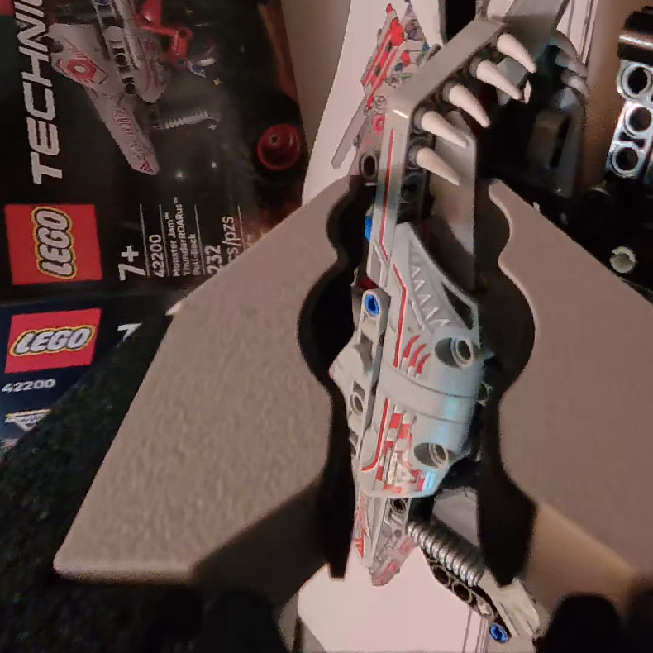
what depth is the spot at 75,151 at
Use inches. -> Depth: 10.5 inches.
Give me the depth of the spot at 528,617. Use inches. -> Approximately 7.3 inches.
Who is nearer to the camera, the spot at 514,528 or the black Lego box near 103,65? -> the spot at 514,528
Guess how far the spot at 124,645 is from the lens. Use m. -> The spot at 124,645 sits about 0.064 meters away.
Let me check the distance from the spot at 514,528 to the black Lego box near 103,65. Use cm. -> They're about 26.6 centimeters apart.
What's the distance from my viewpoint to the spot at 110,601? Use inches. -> Close to 2.7 inches.
